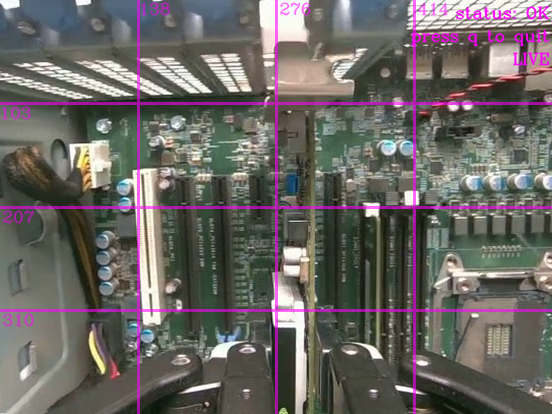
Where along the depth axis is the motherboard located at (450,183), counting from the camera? 22.3 cm
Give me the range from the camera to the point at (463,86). 21.3 cm
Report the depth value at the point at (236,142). 22.0 cm
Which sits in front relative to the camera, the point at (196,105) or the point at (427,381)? The point at (427,381)
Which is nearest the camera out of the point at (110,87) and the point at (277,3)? The point at (277,3)
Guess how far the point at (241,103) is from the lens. 21.7 cm
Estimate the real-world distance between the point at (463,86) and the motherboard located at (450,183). 5.2 cm
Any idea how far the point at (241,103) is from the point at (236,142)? 2.2 cm
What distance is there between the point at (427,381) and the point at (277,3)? 10.6 cm
